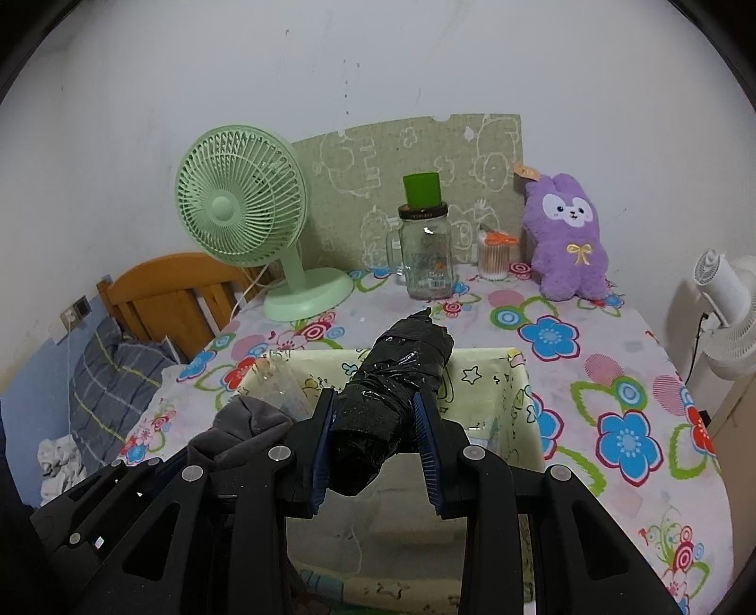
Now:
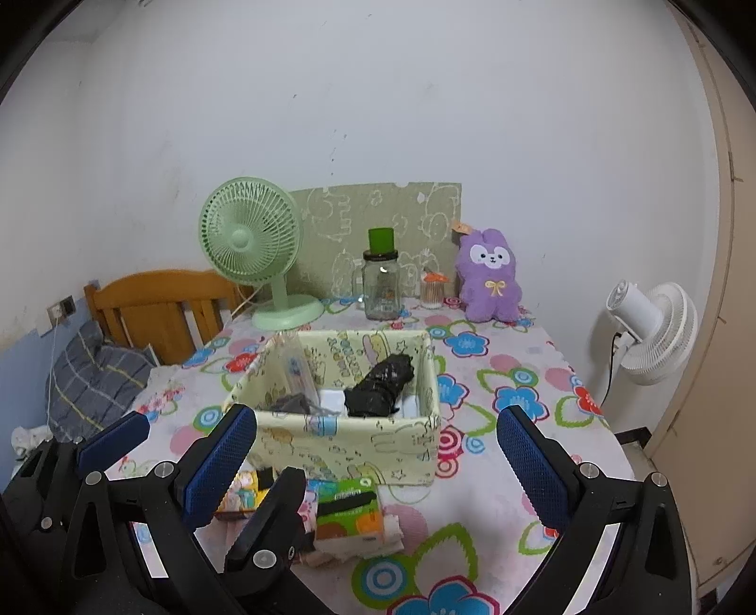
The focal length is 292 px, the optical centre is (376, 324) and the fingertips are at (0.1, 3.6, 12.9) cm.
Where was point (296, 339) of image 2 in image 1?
[292, 366]
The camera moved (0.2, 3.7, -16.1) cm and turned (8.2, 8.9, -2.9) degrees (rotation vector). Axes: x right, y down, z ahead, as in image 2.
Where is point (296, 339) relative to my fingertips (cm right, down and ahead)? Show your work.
Match in image 1: (292, 366)
Lens distortion: small
With the camera's turn undone = (292, 366) rotated by (-8.2, -8.9, 2.9) degrees = (233, 408)
Shift in y = 408 − 339 = 69 px
Pixels from centre = 408 − 324 = 84 px
Depth = (focal length × move down − pixels from centre × move ahead) / shift = (292 × 3.7 − 84 × (-16.1)) / 69 = (1080.4 − (-1352.4)) / 69 = 2432.8 / 69 = 35.3 cm
Right of the camera ≈ -9.8 cm
Down from the camera ≈ 1.9 cm
From the fingertips = (right, down, depth) − fingertips = (-9.8, 1.9, 35.3) − (0.1, 3.6, 12.9) = (-9.9, -1.7, 22.4) cm
Between the fingers? no
